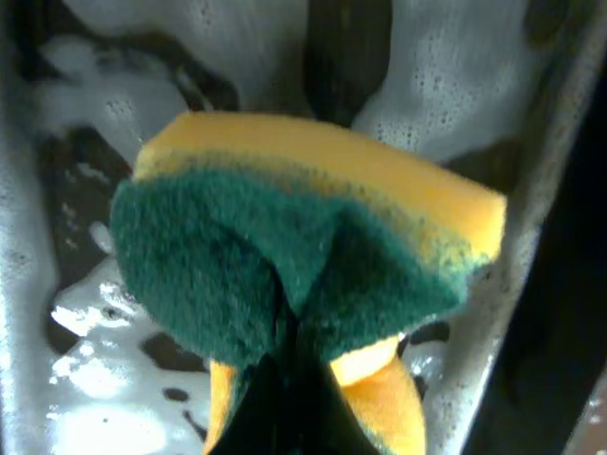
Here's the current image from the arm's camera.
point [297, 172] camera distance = 8.2 cm
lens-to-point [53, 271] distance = 13.5 cm
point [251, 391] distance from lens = 7.3 cm
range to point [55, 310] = 13.9 cm
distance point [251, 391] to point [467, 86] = 10.6 cm
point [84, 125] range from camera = 12.0 cm
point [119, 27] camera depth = 11.1 cm
